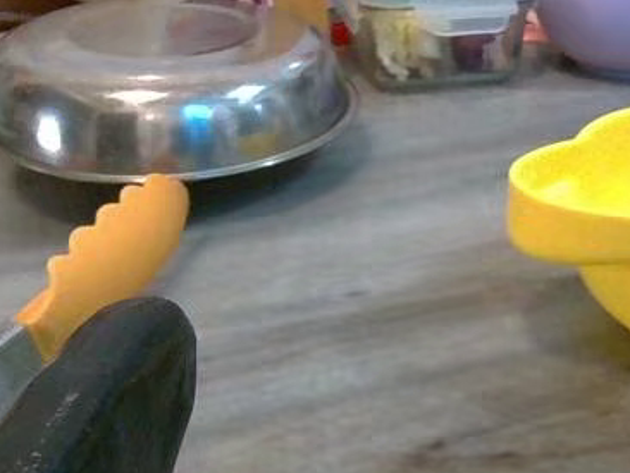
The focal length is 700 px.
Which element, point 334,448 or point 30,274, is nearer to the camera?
point 334,448

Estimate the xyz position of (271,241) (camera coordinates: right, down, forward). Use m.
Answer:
(-0.016, 0.003, 0.277)

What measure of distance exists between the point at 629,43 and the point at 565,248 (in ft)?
0.945

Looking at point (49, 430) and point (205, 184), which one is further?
point (205, 184)

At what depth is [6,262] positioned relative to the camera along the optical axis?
275mm

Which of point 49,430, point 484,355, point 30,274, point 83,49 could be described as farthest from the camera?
point 83,49

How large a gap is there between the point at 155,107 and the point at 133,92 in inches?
0.46

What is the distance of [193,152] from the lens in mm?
283

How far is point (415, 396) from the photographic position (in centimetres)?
19.2

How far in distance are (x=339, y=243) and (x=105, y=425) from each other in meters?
0.205

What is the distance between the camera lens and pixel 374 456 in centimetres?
17.4

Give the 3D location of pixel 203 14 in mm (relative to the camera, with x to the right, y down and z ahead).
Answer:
(-52, -106, 354)

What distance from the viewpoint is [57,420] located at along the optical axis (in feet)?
0.225

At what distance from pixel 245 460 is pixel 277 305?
0.228 feet

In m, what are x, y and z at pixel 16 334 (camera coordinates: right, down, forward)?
(-0.081, 0.027, 0.197)

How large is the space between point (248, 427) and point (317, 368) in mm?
29

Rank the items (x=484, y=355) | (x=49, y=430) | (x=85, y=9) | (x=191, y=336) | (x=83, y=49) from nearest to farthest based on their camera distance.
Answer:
1. (x=49, y=430)
2. (x=191, y=336)
3. (x=484, y=355)
4. (x=83, y=49)
5. (x=85, y=9)

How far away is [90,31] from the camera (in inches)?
13.08

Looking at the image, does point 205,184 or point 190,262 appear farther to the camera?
point 205,184

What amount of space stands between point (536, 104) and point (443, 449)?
0.278 m

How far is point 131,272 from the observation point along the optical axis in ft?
0.749

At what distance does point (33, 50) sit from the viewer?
316 millimetres

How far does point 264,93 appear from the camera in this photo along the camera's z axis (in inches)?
11.75
